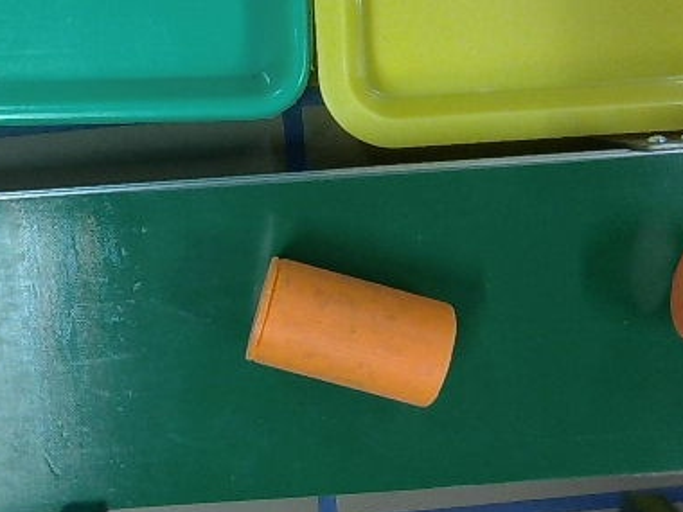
[request] What distance is the spot at (x=90, y=202) from the camera at? Round it.
[reply] The camera is separated from the spot at (x=90, y=202) by 36 centimeters.
[request] what is distance of the spot at (x=572, y=96) to the camera
Round it.
[reply] The estimated depth of the spot at (x=572, y=96) from the camera is 42 centimeters.
[request] Which of the spot at (x=354, y=315) or the spot at (x=36, y=49) is the shorter distance from the camera?
[reply] Out of the spot at (x=354, y=315) and the spot at (x=36, y=49), closest to the camera is the spot at (x=354, y=315).
[request] What's the depth to the spot at (x=487, y=450)? Round it.
[reply] The spot at (x=487, y=450) appears at a camera distance of 40 centimeters.
